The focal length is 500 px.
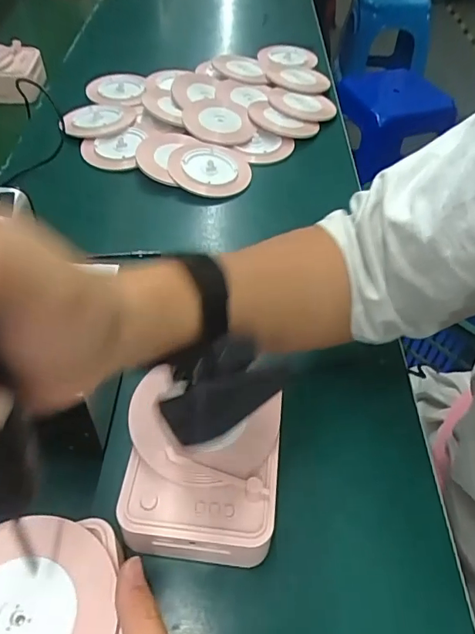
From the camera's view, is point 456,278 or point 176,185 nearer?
point 456,278

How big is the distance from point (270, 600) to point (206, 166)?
0.46m

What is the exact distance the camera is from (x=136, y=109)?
2.226 feet

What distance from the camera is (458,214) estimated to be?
268 mm

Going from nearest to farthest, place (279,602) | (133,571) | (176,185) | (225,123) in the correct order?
(133,571) → (279,602) → (176,185) → (225,123)

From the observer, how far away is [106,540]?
0.29 meters

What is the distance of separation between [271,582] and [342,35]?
2088mm

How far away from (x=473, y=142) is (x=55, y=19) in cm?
112.8

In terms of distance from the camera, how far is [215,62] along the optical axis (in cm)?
74.1

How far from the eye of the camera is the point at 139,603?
0.855ft

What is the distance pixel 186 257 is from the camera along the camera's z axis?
25.3cm

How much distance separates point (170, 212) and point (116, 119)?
0.18 m

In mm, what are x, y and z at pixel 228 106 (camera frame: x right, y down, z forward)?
(-12, -294, 695)

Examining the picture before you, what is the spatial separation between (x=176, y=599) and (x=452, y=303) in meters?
0.26

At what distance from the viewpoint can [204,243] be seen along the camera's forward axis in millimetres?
537

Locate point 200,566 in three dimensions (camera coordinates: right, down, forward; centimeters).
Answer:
(-2.4, 16.2, 32.2)

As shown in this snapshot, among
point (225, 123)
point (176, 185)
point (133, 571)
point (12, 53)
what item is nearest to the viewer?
point (133, 571)

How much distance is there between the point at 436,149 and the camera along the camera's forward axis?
1.058ft

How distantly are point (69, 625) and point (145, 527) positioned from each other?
63 mm

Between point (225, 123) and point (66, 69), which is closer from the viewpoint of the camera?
point (225, 123)

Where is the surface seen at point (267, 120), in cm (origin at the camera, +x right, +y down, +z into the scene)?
(4.1, -26.4, 66.7)

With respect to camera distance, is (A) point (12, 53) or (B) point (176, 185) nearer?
(B) point (176, 185)

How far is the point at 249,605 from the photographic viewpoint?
0.31m
